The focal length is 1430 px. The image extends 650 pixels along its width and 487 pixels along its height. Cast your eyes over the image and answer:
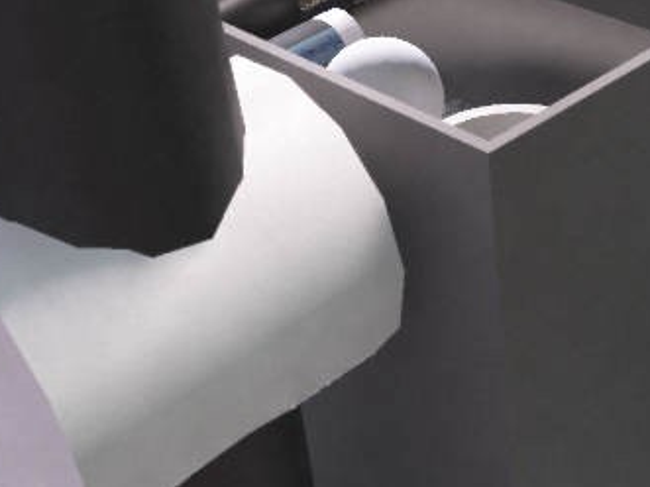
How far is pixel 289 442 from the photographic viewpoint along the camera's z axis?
407mm

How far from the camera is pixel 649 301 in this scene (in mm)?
431

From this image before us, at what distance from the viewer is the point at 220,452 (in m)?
0.38

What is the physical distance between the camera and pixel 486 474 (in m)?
0.43

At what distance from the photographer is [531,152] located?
1.208 feet

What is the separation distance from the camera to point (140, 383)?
0.34 metres

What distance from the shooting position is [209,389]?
1.163 feet

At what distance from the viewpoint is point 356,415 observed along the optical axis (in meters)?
0.48
